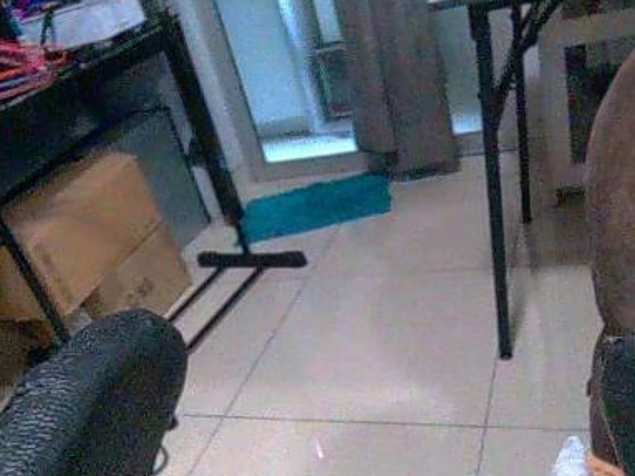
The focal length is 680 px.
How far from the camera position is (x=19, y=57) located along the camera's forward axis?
1197mm

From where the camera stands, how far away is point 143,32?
172.2cm

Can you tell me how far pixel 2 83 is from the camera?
3.948ft

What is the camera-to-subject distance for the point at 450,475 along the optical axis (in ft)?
3.512

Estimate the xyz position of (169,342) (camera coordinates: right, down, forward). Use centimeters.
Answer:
(-1.9, 1.4, 8.8)

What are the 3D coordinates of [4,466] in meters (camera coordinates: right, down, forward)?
(-0.029, 0.021, 0.062)

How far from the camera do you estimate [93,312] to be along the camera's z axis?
5.206 ft

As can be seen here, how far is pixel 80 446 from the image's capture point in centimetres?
6.8

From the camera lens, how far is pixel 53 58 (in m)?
1.603

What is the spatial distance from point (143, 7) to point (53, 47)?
24.6cm

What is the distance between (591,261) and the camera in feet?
2.307

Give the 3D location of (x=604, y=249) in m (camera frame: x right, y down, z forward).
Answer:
(0.295, 0.012, 0.683)

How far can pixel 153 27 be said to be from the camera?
5.748 ft
